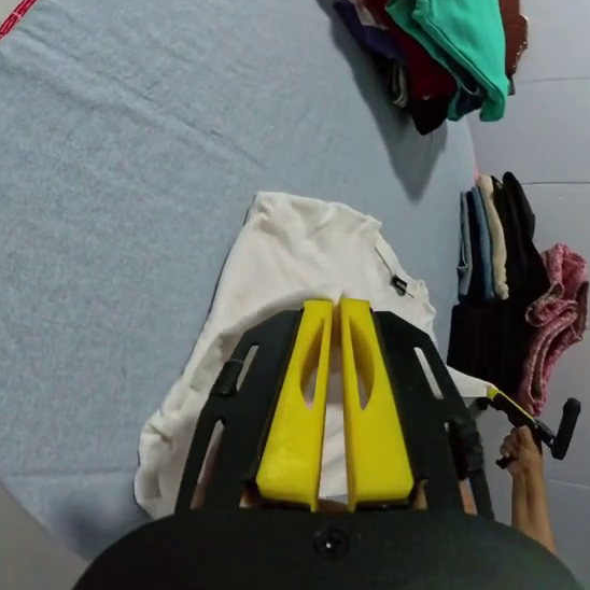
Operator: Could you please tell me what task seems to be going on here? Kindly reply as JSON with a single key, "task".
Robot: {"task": "folding and sorting clothes"}
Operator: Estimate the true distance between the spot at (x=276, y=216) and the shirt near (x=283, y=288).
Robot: 2.6 in
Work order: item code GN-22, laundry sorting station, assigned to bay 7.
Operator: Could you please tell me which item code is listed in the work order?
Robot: Item code GN-22
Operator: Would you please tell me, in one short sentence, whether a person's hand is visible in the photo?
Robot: Yes, a hand is visible at the right side of the photo.
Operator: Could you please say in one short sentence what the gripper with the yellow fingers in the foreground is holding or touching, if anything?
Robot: It appears to be at a white piece of clothing, though it's hard to tell whether it is gripping the fabric.
